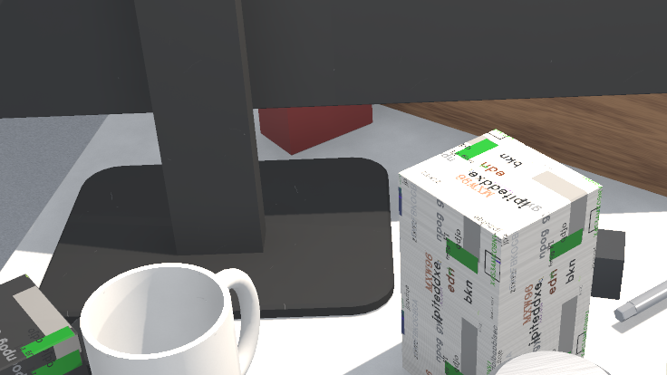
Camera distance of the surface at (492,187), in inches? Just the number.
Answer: 18.7
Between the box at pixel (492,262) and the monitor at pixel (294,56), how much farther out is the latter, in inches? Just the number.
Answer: 5.7
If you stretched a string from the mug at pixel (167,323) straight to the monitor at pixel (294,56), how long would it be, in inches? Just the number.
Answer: 7.3
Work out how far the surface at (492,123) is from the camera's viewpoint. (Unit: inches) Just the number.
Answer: 29.8
